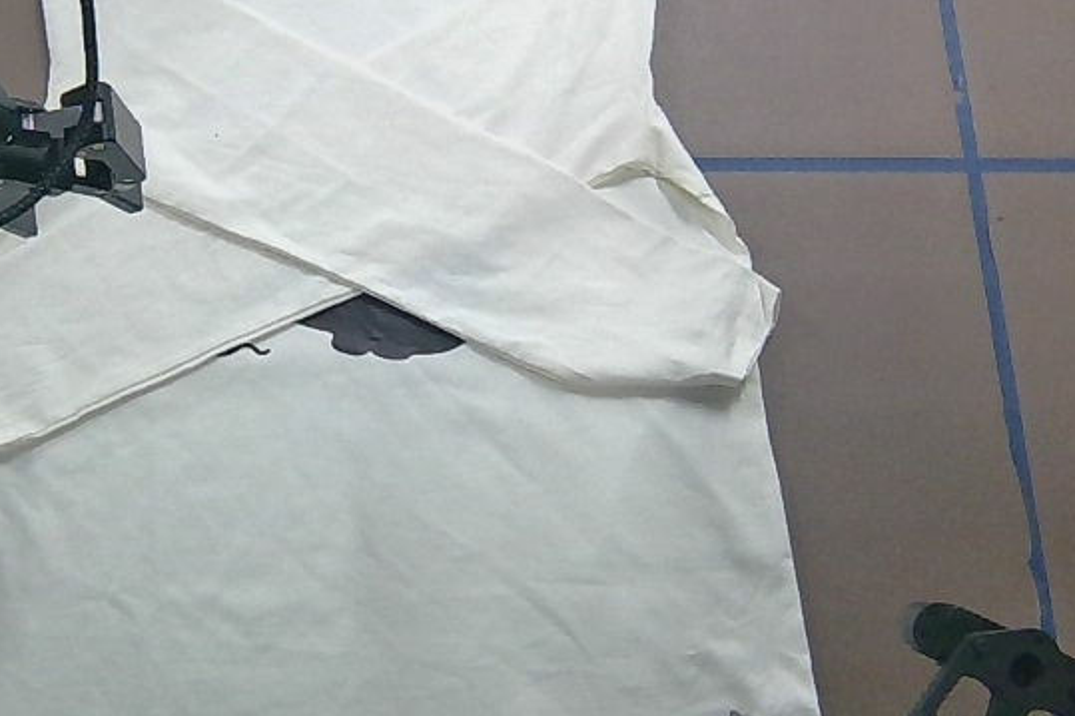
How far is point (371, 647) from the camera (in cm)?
78.8
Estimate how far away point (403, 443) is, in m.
0.831
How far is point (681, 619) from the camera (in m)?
0.794
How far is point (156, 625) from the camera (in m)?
0.791
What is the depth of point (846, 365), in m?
0.855
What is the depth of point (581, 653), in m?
0.789
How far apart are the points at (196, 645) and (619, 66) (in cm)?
45.1
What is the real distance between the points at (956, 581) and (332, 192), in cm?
43.9
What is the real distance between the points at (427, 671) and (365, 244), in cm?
26.1
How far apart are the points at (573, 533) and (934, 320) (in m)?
0.266
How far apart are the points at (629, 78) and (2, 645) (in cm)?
51.9
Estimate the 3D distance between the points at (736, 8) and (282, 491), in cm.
44.8
